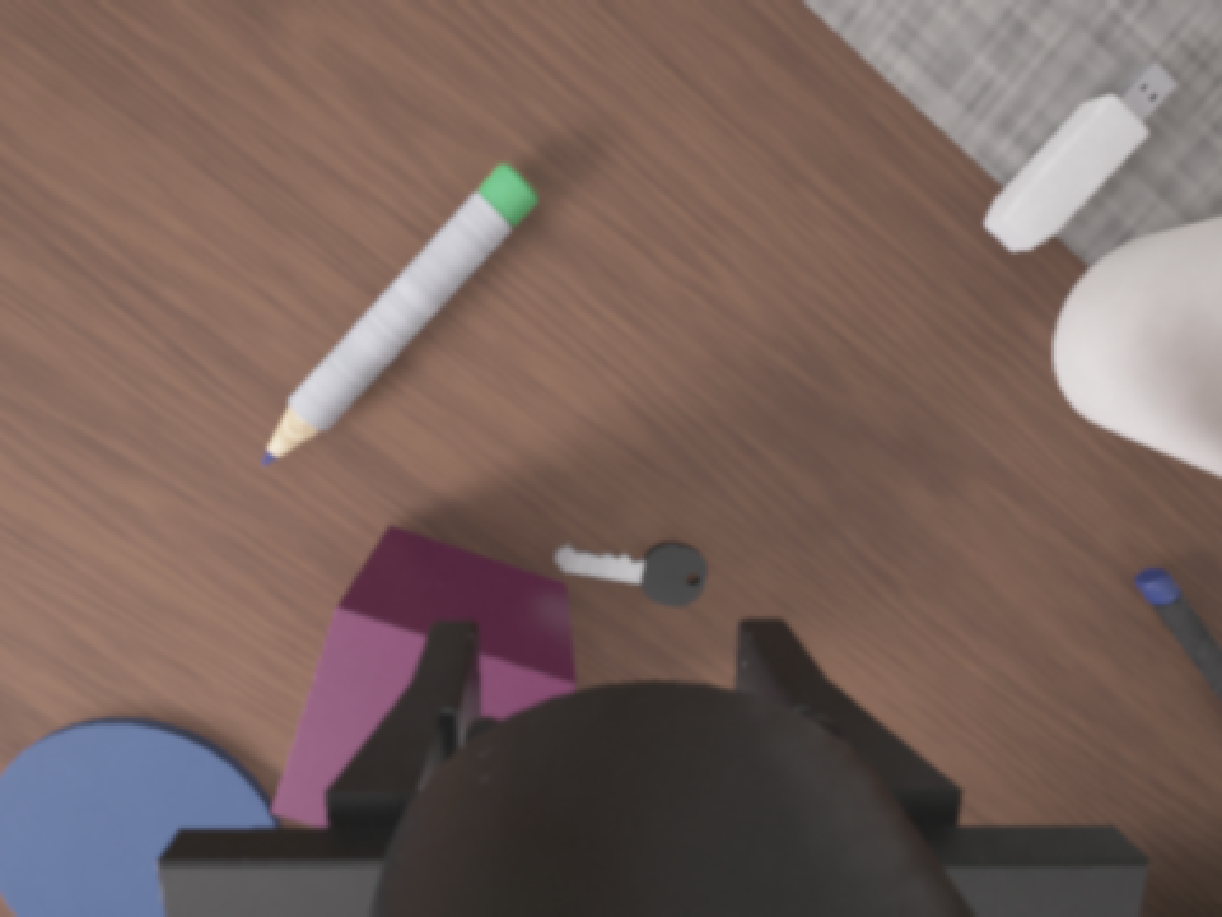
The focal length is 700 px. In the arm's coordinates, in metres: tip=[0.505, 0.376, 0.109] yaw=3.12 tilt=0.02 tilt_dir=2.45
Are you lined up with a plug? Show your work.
Plug: pixel (1078, 161)
Where the gripper would land: (581, 528)
Offset right in the picture: about 0.120 m
Offset up in the picture: about 0.097 m
Picture right, in the arm's axes = (cos(yaw), sin(yaw)) = (cos(3.12), sin(3.12)) = (-1.000, 0.022)
Picture up, in the arm's axes = (-sin(yaw), cos(yaw)) = (-0.022, -1.000)
Move = offset right * picture right + offset up * picture up = 0.120 * (-1.000, 0.022) + 0.097 * (-0.022, -1.000) = (-0.122, -0.094) m
Goal = tip + move = (0.505, 0.376) + (-0.122, -0.094) = (0.383, 0.282) m
Length of the move = sqrt((-0.122)^2 + (-0.094)^2) = 0.154 m
Lined up (within 0.02 m)? 0.154 >= 0.02, so no
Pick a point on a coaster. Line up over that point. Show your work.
Coaster: pixel (108, 813)
Where the gripper would land: (581, 528)
Offset right in the picture: about -0.149 m
Offset up in the picture: about -0.091 m
Picture right, in the arm's axes = (cos(yaw), sin(yaw)) = (cos(3.12), sin(3.12)) = (-1.000, 0.022)
Picture up, in the arm's axes = (-sin(yaw), cos(yaw)) = (-0.022, -1.000)
Move = offset right * picture right + offset up * picture up = -0.149 * (-1.000, 0.022) + (-0.091) * (-0.022, -1.000) = (0.151, 0.088) m
Goal = tip + move = (0.505, 0.376) + (0.151, 0.088) = (0.656, 0.464) m
Length of the move = sqrt(0.151^2 + 0.088^2) = 0.175 m
Lined up already (within 0.02 m)? 0.175 >= 0.02, so no
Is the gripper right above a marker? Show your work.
Marker: pixel (406, 306)
Where the gripper would land: (581, 528)
Offset right in the picture: about -0.045 m
Offset up in the picture: about 0.064 m
Picture right, in the arm's axes = (cos(yaw), sin(yaw)) = (cos(3.12), sin(3.12)) = (-1.000, 0.022)
Picture up, in the arm's axes = (-sin(yaw), cos(yaw)) = (-0.022, -1.000)
Move = offset right * picture right + offset up * picture up = -0.045 * (-1.000, 0.022) + 0.064 * (-0.022, -1.000) = (0.044, -0.065) m
Goal = tip + move = (0.505, 0.376) + (0.044, -0.065) = (0.549, 0.311) m
Length of the move = sqrt(0.044^2 + (-0.065)^2) = 0.078 m
Lined up (within 0.02 m)? 0.078 >= 0.02, so no
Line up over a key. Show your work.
Key: pixel (650, 571)
Where the gripper would land: (581, 528)
Offset right in the picture: about 0.019 m
Offset up in the picture: about -0.012 m
Picture right, in the arm's axes = (cos(yaw), sin(yaw)) = (cos(3.12), sin(3.12)) = (-1.000, 0.022)
Picture up, in the arm's axes = (-sin(yaw), cos(yaw)) = (-0.022, -1.000)
Move = offset right * picture right + offset up * picture up = 0.019 * (-1.000, 0.022) + (-0.012) * (-0.022, -1.000) = (-0.019, 0.012) m
Goal = tip + move = (0.505, 0.376) + (-0.019, 0.012) = (0.486, 0.388) m
Length of the move = sqrt((-0.019)^2 + 0.012^2) = 0.022 m
Lined up already (within 0.02 m)? 0.022 >= 0.02, so no
